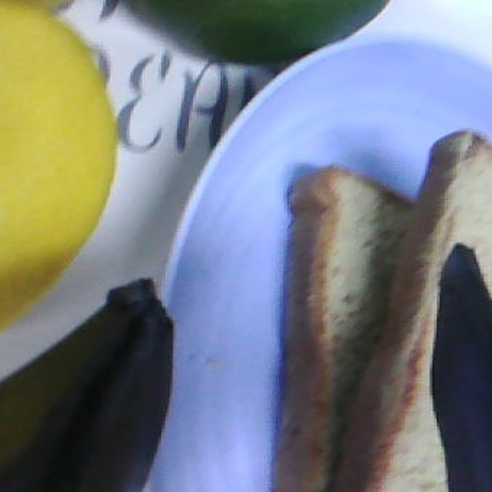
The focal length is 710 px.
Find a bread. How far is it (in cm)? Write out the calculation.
Pixel: (350, 222)
Edges: (333, 468), (351, 173)
Apparent size = √((351 − 333)² + (468 − 173)²) = 296 px
Physical size ≈ 8.5 cm
Distance = focal length × physical size / apparent size = 710 × 8.5 / 296 = 20.4 cm
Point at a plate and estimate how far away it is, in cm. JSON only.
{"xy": [366, 106], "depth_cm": 26.2}
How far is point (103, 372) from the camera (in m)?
0.089
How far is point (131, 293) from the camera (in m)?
0.108
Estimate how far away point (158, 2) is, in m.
0.198
